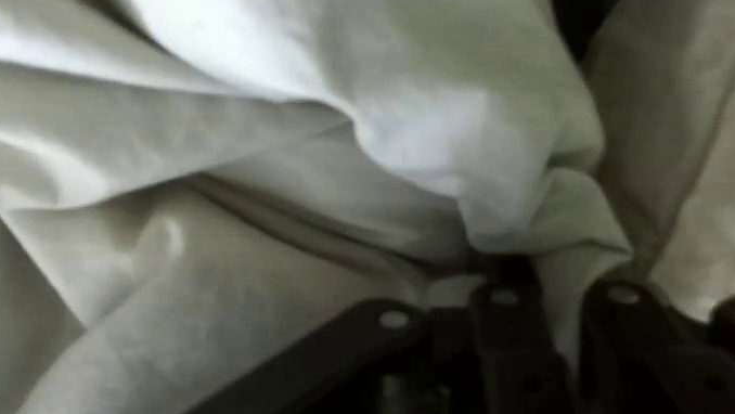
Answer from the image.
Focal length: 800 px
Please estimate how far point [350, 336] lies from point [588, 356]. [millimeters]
about 38 mm
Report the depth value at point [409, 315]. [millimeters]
about 120 mm
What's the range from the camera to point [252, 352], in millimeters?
about 139 mm
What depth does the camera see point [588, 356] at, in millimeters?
about 125 mm
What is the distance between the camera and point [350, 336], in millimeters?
about 116 mm
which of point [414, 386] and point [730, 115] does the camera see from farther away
point [730, 115]
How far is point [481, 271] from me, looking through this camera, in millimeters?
about 150 mm
